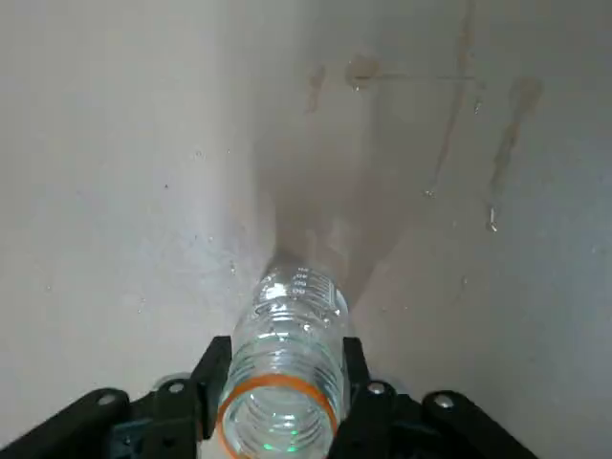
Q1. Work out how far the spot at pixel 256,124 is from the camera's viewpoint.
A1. 7.7 in.

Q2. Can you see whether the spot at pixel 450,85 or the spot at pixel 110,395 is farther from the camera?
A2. The spot at pixel 450,85.

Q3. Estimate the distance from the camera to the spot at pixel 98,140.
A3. 7.9 in.

